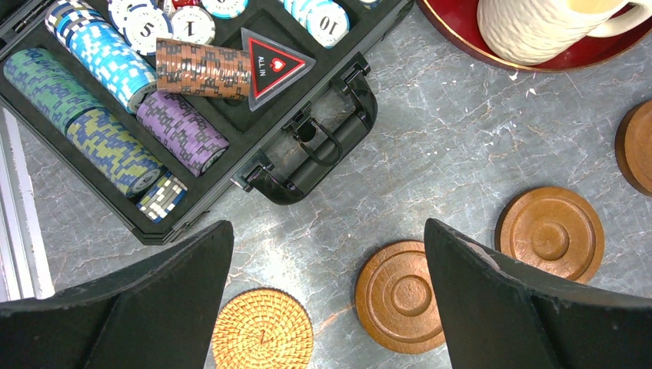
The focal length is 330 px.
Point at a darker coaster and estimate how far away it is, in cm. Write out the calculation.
Location: (634, 130)
Endpoints: (633, 108), (633, 186)
Span in the image = 186 - 108 = 78 px
Real span ≈ 8.2 cm
Distance = focal length * real span / span in the image = 330 * 8.2 / 78 = 34.7 cm
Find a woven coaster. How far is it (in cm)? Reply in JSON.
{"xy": [264, 327], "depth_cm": 31.9}
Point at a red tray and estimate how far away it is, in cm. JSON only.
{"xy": [458, 15], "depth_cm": 34.2}
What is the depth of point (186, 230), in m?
0.311
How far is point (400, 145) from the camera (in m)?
0.338
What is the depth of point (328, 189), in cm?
33.3
